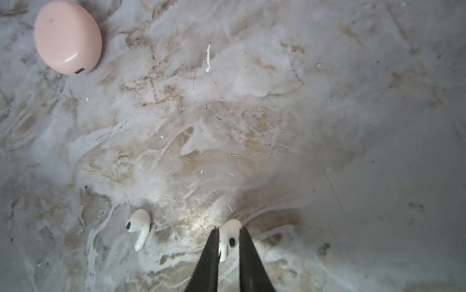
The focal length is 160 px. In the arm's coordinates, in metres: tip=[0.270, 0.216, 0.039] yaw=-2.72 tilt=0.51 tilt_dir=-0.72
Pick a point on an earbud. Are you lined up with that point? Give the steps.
Earbud: at (232, 224)
Going straight down, the gripper lands at: (235, 219)
Error right in the picture ≈ -0.001 m
Error up in the picture ≈ -0.002 m
Picture right, in the arm's axes = (cos(yaw), sin(yaw)) = (cos(-2.72), sin(-2.72)) = (-0.912, -0.409)
Picture up, in the arm's axes = (-sin(yaw), cos(yaw)) = (0.409, -0.912)
Move = error right × picture right + error up × picture up = -0.001 × (-0.912, -0.409) + (-0.002) × (0.409, -0.912) = (0.000, 0.002) m
New position = tip + move = (0.270, 0.216) + (0.000, 0.002) = (0.270, 0.218) m
Length of the move = √(0.000² + 0.002²) = 0.002 m
Lined up (within 0.02 m)? 0.002 < 0.02, so yes
